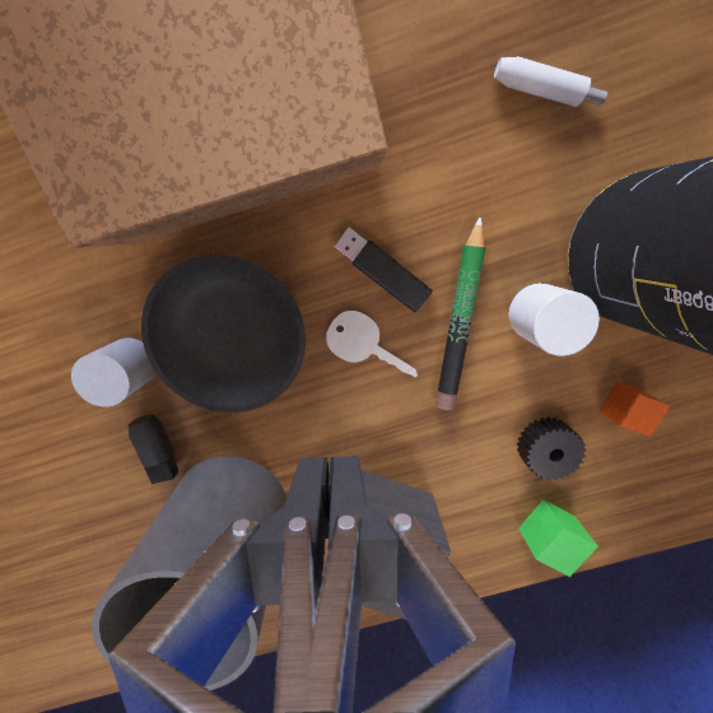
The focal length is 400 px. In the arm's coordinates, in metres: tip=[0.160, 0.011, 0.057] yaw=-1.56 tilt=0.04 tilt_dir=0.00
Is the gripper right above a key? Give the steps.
Key: pixel (360, 340)
Spot straight below the gripper: (337, 391)
Offset right in the picture ≈ 0.014 m
Offset up in the picture ≈ 0.030 m
Picture right, in the arm's axes = (cos(yaw), sin(yaw)) = (cos(-1.56), sin(-1.56)) = (0.011, -1.000)
Picture up, in the arm's axes = (-sin(yaw), cos(yaw)) = (1.000, 0.011)
Move = offset right × picture right + offset up × picture up = 0.014 × (0.011, -1.000) + 0.030 × (1.000, 0.011) = (0.030, -0.014) m
New position = tip + move = (0.160, 0.011) + (0.030, -0.014) = (0.190, -0.003) m
Distance to move = √(0.030² + (-0.014)²) = 0.033 m
Lined up (within 0.02 m)? 0.033 ≥ 0.02, so no
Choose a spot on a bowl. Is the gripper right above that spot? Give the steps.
Bowl: pixel (223, 332)
Spot straight below the gripper: (337, 391)
Offset right in the picture ≈ -0.059 m
Offset up in the picture ≈ 0.037 m
Picture right, in the arm's axes = (cos(yaw), sin(yaw)) = (cos(-1.56), sin(-1.56)) = (0.011, -1.000)
Picture up, in the arm's axes = (-sin(yaw), cos(yaw)) = (1.000, 0.011)
Move = offset right × picture right + offset up × picture up = -0.059 × (0.011, -1.000) + 0.037 × (1.000, 0.011) = (0.036, 0.059) m
New position = tip + move = (0.160, 0.011) + (0.036, 0.059) = (0.196, 0.070) m
Distance to move = √(0.036² + 0.059²) = 0.069 m
Lined up (within 0.02 m)? 0.069 ≥ 0.02, so no
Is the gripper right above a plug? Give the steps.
Plug: pixel (383, 270)
Spot straight below the gripper: (337, 391)
Offset right in the picture ≈ 0.027 m
Offset up in the picture ≈ 0.067 m
Picture right, in the arm's axes = (cos(yaw), sin(yaw)) = (cos(-1.56), sin(-1.56)) = (0.011, -1.000)
Picture up, in the arm's axes = (-sin(yaw), cos(yaw)) = (1.000, 0.011)
Move = offset right × picture right + offset up × picture up = 0.027 × (0.011, -1.000) + 0.067 × (1.000, 0.011) = (0.067, -0.026) m
New position = tip + move = (0.160, 0.011) + (0.067, -0.026) = (0.227, -0.015) m
Distance to move = √(0.067² + (-0.026)²) = 0.072 m
Lined up (within 0.02 m)? 0.072 ≥ 0.02, so no
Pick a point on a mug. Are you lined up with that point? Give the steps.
Mug: pixel (181, 544)
Spot straight below the gripper: (337, 391)
Offset right in the picture ≈ -0.066 m
Offset up in the picture ≈ -0.039 m
Picture right, in the arm's axes = (cos(yaw), sin(yaw)) = (cos(-1.56), sin(-1.56)) = (0.011, -1.000)
Picture up, in the arm's axes = (-sin(yaw), cos(yaw)) = (1.000, 0.011)
Move = offset right × picture right + offset up × picture up = -0.066 × (0.011, -1.000) + (-0.039) × (1.000, 0.011) = (-0.040, 0.066) m
New position = tip + move = (0.160, 0.011) + (-0.040, 0.066) = (0.120, 0.077) m
Distance to move = √((-0.040)² + 0.066²) = 0.077 m
Lined up (within 0.02 m)? 0.077 ≥ 0.02, so no
